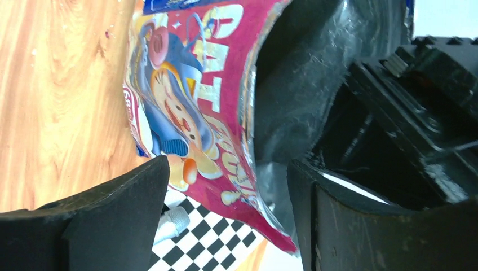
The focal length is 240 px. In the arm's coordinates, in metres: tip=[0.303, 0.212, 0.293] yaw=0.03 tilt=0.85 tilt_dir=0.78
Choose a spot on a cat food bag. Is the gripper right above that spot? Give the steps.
Cat food bag: pixel (196, 38)
Spot straight below the gripper: (226, 163)
Error right in the picture: about 0.001 m
Error up in the picture: about 0.073 m
Picture right, in the arm's axes = (cos(yaw), sin(yaw)) = (cos(0.03), sin(0.03)) = (1.000, 0.030)
Picture up, in the arm's axes = (-sin(yaw), cos(yaw)) = (-0.030, 1.000)
Move = error right * picture right + error up * picture up = 0.001 * (1.000, 0.030) + 0.073 * (-0.030, 1.000) = (-0.001, 0.073) m
New position = tip + move = (0.303, 0.212) + (-0.001, 0.073) = (0.302, 0.285) m
Distance to move = sqrt((-0.001)^2 + 0.073^2) = 0.073 m
Lined up (within 0.02 m)? 0.073 >= 0.02, so no
